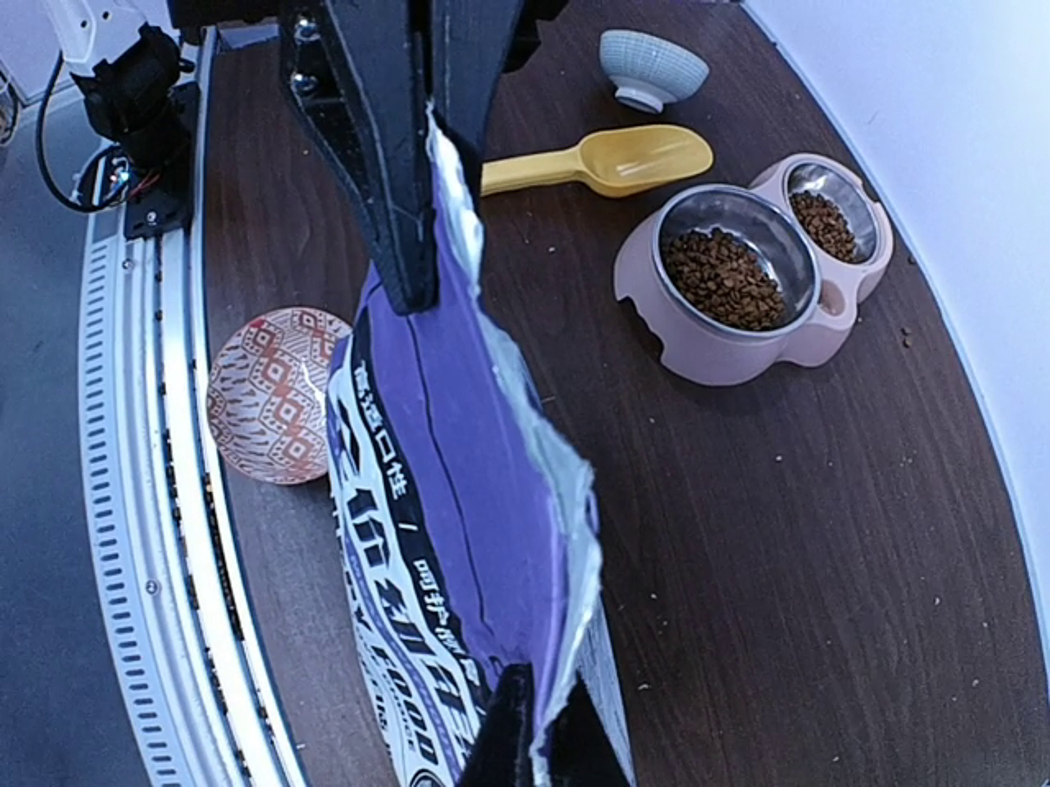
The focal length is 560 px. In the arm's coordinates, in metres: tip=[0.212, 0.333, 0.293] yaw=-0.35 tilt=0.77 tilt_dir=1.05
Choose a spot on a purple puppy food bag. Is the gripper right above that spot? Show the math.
Purple puppy food bag: at (465, 500)
Where the gripper would land: (477, 613)
Gap right in the image ≈ -0.014 m
Gap up in the image ≈ 0.035 m
Image right, in the arm's axes = (cos(yaw), sin(yaw)) = (cos(-0.35), sin(-0.35)) = (0.939, -0.343)
Image up, in the arm's axes = (-sin(yaw), cos(yaw)) = (0.343, 0.939)
Move = gap right × image right + gap up × image up = -0.014 × (0.939, -0.343) + 0.035 × (0.343, 0.939) = (-0.001, 0.038) m
Target = tip + move = (0.212, 0.333) + (-0.001, 0.038) = (0.211, 0.371) m
Length of the move = √((-0.001)² + 0.038²) = 0.038 m
Lined up (within 0.02 m)? 0.038 ≥ 0.02, so no
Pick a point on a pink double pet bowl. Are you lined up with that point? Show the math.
Pink double pet bowl: at (757, 222)
Where the gripper would land: (477, 613)
Gap right in the image ≈ 0.223 m
Gap up in the image ≈ 0.293 m
Image right, in the arm's axes = (cos(yaw), sin(yaw)) = (cos(-0.35), sin(-0.35)) = (0.939, -0.343)
Image up, in the arm's axes = (-sin(yaw), cos(yaw)) = (0.343, 0.939)
Move = gap right × image right + gap up × image up = 0.223 × (0.939, -0.343) + 0.293 × (0.343, 0.939) = (0.310, 0.199) m
Target = tip + move = (0.212, 0.333) + (0.310, 0.199) = (0.522, 0.532) m
Length of the move = √(0.310² + 0.199²) = 0.368 m
Lined up (within 0.02 m)? 0.368 ≥ 0.02, so no
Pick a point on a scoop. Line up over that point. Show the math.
Scoop: at (620, 163)
Where the gripper would land: (477, 613)
Gap right in the image ≈ 0.112 m
Gap up in the image ≈ 0.352 m
Image right, in the arm's axes = (cos(yaw), sin(yaw)) = (cos(-0.35), sin(-0.35)) = (0.939, -0.343)
Image up, in the arm's axes = (-sin(yaw), cos(yaw)) = (0.343, 0.939)
Move = gap right × image right + gap up × image up = 0.112 × (0.939, -0.343) + 0.352 × (0.343, 0.939) = (0.226, 0.292) m
Target = tip + move = (0.212, 0.333) + (0.226, 0.292) = (0.438, 0.625) m
Length of the move = √(0.226² + 0.292²) = 0.369 m
Lined up before moving (within 0.02 m)? 0.369 ≥ 0.02, so no
